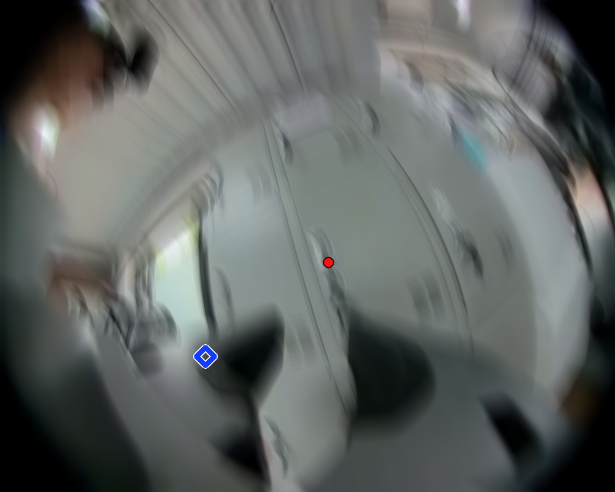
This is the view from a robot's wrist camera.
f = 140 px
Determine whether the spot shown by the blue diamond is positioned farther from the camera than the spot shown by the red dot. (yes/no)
no
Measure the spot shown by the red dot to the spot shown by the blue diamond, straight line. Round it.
Approximately 28 cm.
